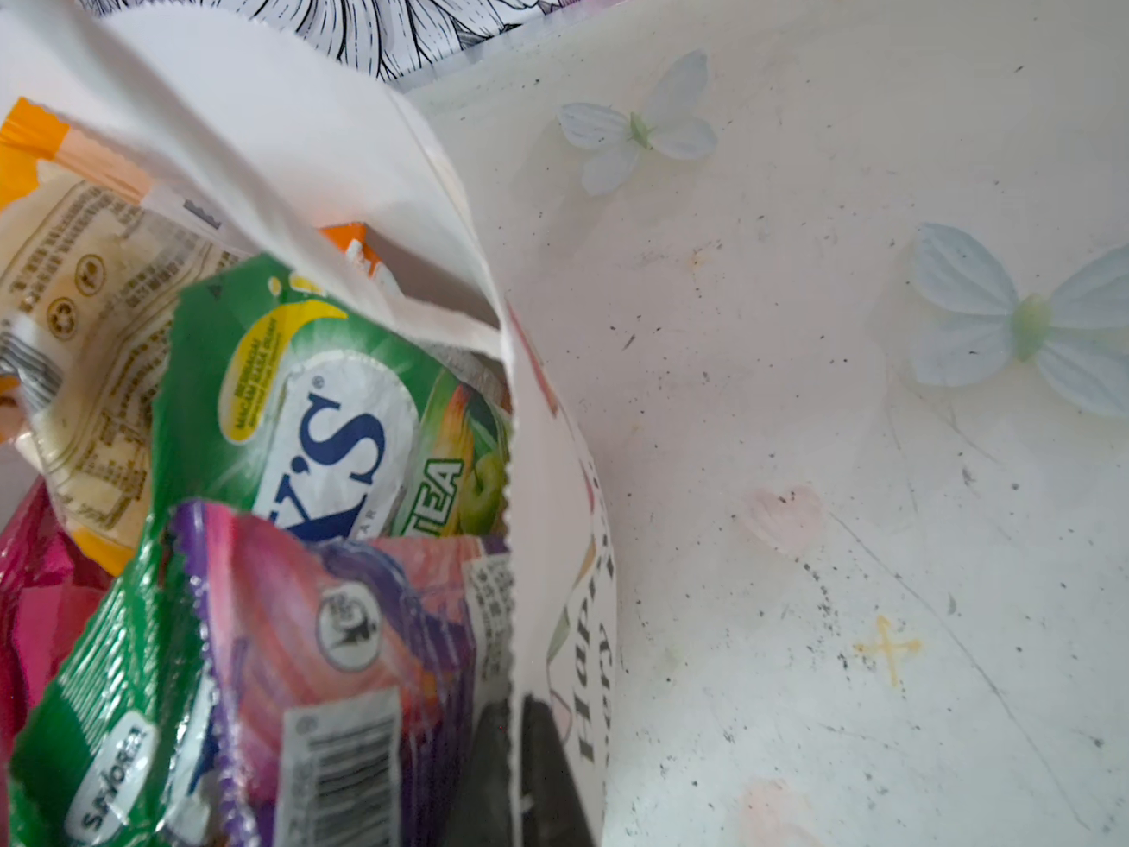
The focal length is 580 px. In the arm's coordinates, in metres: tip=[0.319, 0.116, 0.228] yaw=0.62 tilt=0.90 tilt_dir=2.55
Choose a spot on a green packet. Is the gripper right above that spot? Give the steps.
Green packet: at (293, 387)
Where the gripper would land: (575, 711)
Offset right in the image ~ -0.045 m
Offset up in the image ~ 0.062 m
Image right, in the arm's axes = (cos(yaw), sin(yaw)) = (cos(0.62), sin(0.62)) = (0.814, 0.581)
Image up, in the arm's axes = (-sin(yaw), cos(yaw)) = (-0.581, 0.814)
Move = offset right * image right + offset up * image up = -0.045 * (0.814, 0.581) + 0.062 * (-0.581, 0.814) = (-0.073, 0.024) m
New position = tip + move = (0.319, 0.116) + (-0.073, 0.024) = (0.246, 0.140) m
Distance to move = sqrt((-0.073)**2 + 0.024**2) = 0.077 m
Lined up (within 0.02 m)? 0.077 >= 0.02, so no
